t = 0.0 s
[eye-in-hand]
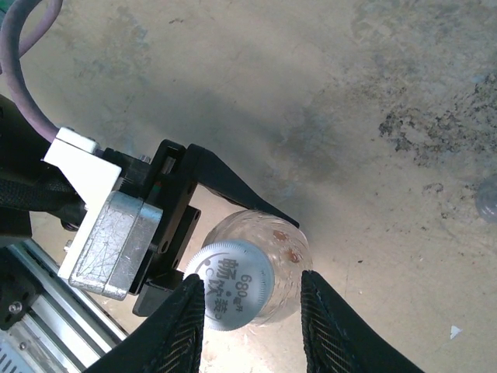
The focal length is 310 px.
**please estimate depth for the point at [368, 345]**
5.5 cm or so.

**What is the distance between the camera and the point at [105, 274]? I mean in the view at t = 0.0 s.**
It's roughly 12.1 cm from the lens.

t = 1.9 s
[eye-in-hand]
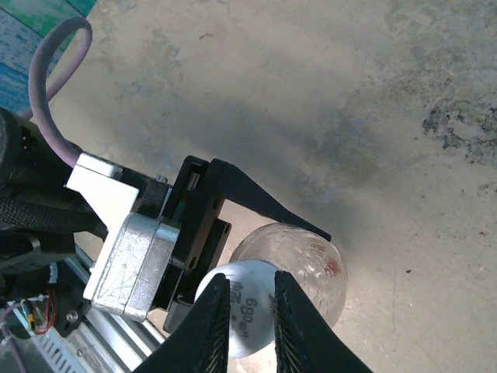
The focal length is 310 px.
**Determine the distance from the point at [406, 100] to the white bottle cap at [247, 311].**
Best guess: 33.7 cm.

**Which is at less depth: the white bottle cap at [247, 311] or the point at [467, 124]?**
The white bottle cap at [247, 311], I think.

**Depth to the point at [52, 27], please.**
Roughly 57.3 cm from the viewpoint.

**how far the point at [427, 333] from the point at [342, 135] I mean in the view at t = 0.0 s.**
Roughly 23.5 cm in a straight line.

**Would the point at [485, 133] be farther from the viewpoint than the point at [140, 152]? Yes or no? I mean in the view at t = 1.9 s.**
no

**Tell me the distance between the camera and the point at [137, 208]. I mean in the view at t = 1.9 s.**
The point at [137, 208] sits about 13.7 cm away.

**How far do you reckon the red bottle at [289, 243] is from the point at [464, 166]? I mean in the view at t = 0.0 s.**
About 27.7 cm.

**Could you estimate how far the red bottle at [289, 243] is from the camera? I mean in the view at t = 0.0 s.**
Approximately 18.0 cm.

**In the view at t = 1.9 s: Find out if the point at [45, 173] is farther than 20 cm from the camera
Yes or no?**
no

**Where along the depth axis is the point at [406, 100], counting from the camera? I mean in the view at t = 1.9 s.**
That's 34.4 cm.

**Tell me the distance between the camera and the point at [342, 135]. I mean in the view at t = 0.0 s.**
Around 37.0 cm.

